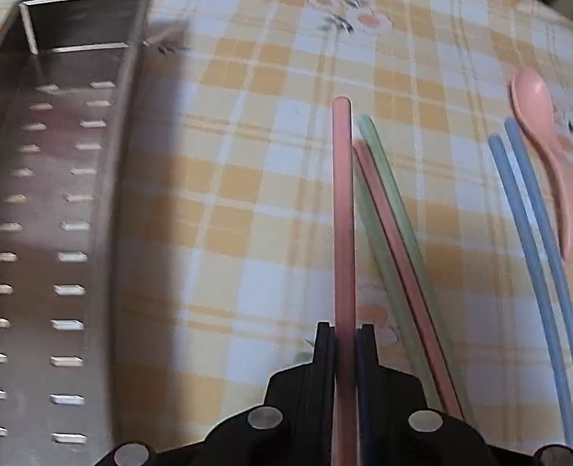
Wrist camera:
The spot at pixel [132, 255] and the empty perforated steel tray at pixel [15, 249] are 0.062 m apart.
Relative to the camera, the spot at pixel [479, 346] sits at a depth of 0.186 m.
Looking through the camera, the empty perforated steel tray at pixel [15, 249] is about 0.180 m away.
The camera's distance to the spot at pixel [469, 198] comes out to 0.228 m.
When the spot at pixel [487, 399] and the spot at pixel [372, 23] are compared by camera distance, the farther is the spot at pixel [372, 23].
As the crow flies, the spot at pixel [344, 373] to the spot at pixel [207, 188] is 0.125 m.
